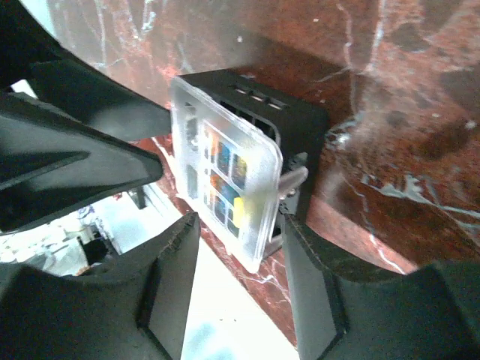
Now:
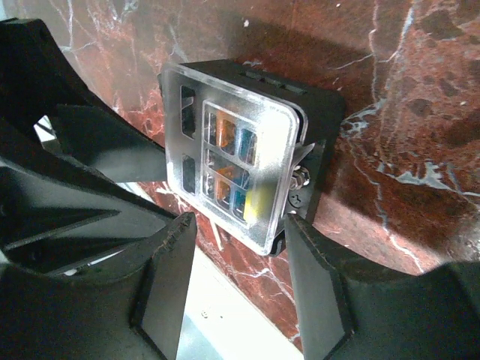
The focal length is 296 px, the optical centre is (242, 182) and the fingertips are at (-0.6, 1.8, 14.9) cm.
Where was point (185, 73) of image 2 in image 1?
[188, 91]
